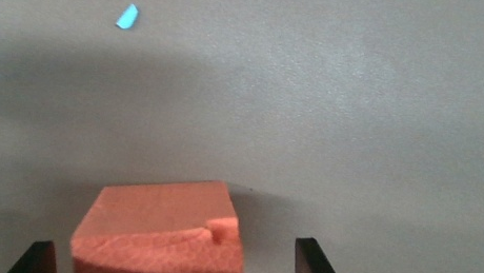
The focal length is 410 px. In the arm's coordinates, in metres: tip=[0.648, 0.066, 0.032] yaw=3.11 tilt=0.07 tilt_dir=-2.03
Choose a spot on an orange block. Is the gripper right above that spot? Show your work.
Orange block: at (157, 269)
Going straight down, the gripper lands at: (176, 244)
Error right in the image ≈ -0.007 m
Error up in the image ≈ -0.001 m
Image right, in the arm's axes = (cos(yaw), sin(yaw)) = (cos(3.11), sin(3.11)) = (-1.000, 0.032)
Image up, in the arm's axes = (-sin(yaw), cos(yaw)) = (-0.032, -1.000)
Move = error right * image right + error up * image up = -0.007 * (-1.000, 0.032) + (-0.001) * (-0.032, -1.000) = (0.007, 0.001) m
Target = tip + move = (0.648, 0.066) + (0.007, 0.001) = (0.655, 0.067) m
Distance to move = sqrt(0.007^2 + 0.001^2) = 0.007 m
Lined up (within 0.02 m)? 0.007 < 0.02, so yes
